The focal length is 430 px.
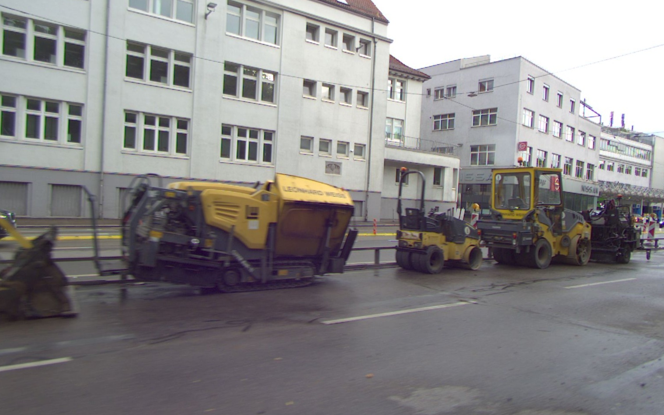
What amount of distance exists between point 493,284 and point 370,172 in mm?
24741

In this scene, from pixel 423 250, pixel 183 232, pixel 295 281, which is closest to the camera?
pixel 183 232

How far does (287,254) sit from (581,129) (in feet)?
212

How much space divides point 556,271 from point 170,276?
889 cm

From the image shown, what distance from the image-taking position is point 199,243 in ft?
22.7

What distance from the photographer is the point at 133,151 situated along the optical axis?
2349 cm

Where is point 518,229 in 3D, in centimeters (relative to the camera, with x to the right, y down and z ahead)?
(476, 55, 1146)

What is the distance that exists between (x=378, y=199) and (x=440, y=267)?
23079 mm

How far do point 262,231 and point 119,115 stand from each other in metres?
19.3

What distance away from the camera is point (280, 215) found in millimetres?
7715

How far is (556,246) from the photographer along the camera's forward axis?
513 inches

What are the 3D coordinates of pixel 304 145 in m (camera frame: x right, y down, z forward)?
(-2.06, -4.26, 30.63)

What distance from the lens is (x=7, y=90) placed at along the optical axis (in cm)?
2022

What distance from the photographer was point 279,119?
93.8 feet

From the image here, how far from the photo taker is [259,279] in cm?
764

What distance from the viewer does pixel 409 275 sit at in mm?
9442

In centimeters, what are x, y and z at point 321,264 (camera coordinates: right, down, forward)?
(-22, 107, 837)

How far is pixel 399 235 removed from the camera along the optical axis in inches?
423

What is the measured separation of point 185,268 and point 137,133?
64.5 feet

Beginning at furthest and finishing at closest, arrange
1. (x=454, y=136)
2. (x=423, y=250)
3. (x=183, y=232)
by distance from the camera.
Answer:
(x=454, y=136)
(x=423, y=250)
(x=183, y=232)

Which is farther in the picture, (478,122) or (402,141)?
(478,122)

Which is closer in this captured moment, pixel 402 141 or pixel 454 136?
pixel 402 141

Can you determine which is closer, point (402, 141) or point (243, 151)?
point (243, 151)
